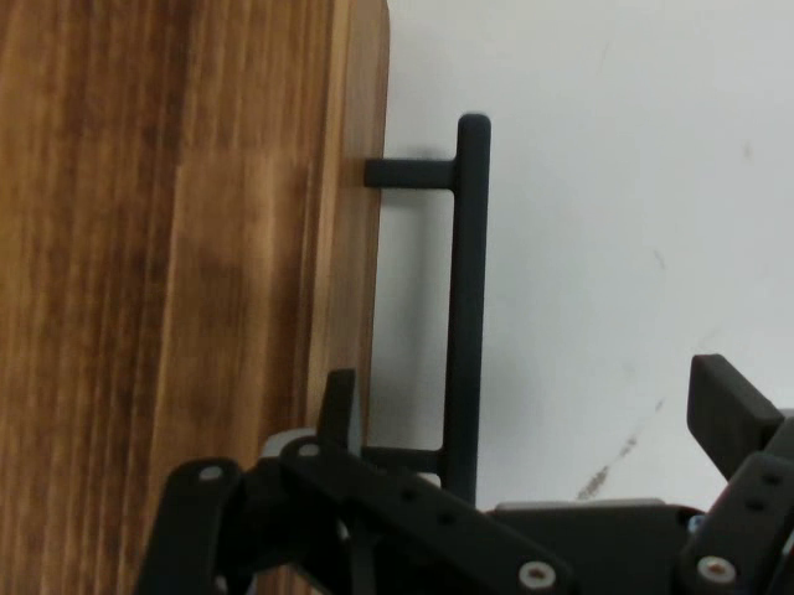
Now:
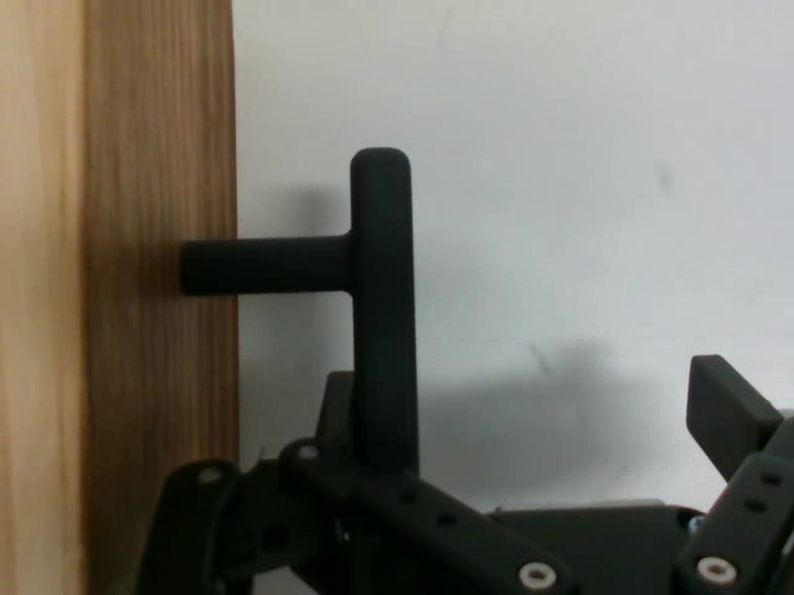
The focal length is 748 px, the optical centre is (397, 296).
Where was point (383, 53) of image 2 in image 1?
[571, 70]
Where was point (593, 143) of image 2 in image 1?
[704, 131]
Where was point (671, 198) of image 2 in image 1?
[753, 169]
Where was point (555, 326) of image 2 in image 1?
[672, 244]
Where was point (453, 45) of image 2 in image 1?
[616, 67]
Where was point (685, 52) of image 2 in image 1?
[767, 78]
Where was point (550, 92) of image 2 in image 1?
[677, 99]
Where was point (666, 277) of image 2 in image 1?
[747, 217]
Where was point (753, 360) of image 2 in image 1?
out of view
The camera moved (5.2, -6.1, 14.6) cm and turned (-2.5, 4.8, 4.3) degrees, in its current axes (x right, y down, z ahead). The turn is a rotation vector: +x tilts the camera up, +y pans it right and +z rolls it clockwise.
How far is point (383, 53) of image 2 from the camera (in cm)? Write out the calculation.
Match in image 1: (571, 70)
Lens distortion: small
Corrected for the turn = (571, 70) rotated by (2.5, -4.8, -4.3) degrees = (490, 27)
Disparity in x = 490 - 383 = 107 px
Pixels from centre = 490 - 397 = 93 px
Depth = (focal length · move right - pixels from centre · move ahead) / disparity = (748 · 5.2 - 93 · 14.6) / 107 = (3889.6 - 1357.8) / 107 = 2531.8 / 107 = 23.7 cm
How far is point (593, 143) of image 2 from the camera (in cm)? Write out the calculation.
Match in image 1: (704, 131)
Lens distortion: small
Corrected for the turn = (704, 131) rotated by (2.5, -4.8, -4.3) degrees = (622, 82)
Disparity in y = 82 - 143 = -61 px
Pixels from centre = 82 - 296 = -214 px
Depth = (focal length · move down - pixels from centre · move ahead) / disparity = (748 · (-6.1) - (-214) · 14.6) / (-61) = (-4562.8 - (-3124.4)) / (-61) = -1438.4 / (-61) = 23.6 cm
